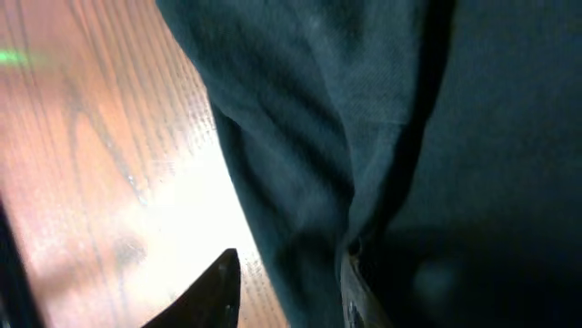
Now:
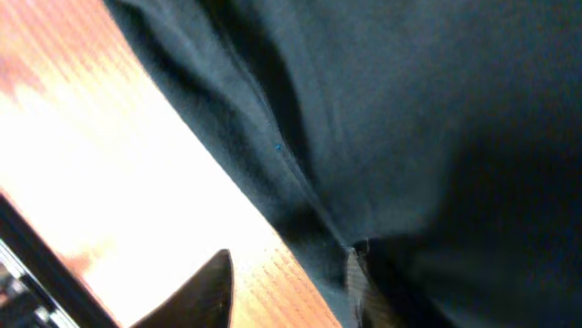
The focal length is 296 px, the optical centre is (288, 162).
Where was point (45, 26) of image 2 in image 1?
[141, 96]
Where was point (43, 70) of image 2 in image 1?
[118, 123]
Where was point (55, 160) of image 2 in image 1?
[86, 193]
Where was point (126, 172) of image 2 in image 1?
[157, 230]
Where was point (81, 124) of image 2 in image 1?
[132, 175]
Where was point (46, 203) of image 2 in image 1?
[50, 224]
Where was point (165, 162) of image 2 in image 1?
[201, 236]
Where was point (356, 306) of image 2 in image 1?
on the gripper
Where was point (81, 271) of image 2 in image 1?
[49, 300]
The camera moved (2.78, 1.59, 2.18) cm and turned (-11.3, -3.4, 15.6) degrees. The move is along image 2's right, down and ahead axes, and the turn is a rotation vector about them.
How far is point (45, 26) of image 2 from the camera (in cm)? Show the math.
In image 1: (141, 96)
Lens distortion: small
Without the rotation = (141, 96) rotated by (11.3, 3.4, -15.6) degrees = (135, 77)
Disparity in x = 135 - 45 = 90 px
Pixels from centre = 135 - 288 = -153 px
Depth = (focal length × move right - pixels from centre × move ahead) / disparity = (296 × 2.78 - (-153) × 2.18) / 90 = (822.88 - (-333.54)) / 90 = 1156.42 / 90 = 12.8 cm
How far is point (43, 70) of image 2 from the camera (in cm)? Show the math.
In image 1: (118, 123)
Lens distortion: small
Without the rotation = (118, 123) rotated by (11.3, 3.4, -15.6) degrees = (124, 110)
Disparity in x = 124 - 43 = 81 px
Pixels from centre = 124 - 288 = -164 px
Depth = (focal length × move right - pixels from centre × move ahead) / disparity = (296 × 2.78 - (-164) × 2.18) / 81 = (822.88 - (-357.52)) / 81 = 1180.4 / 81 = 14.6 cm
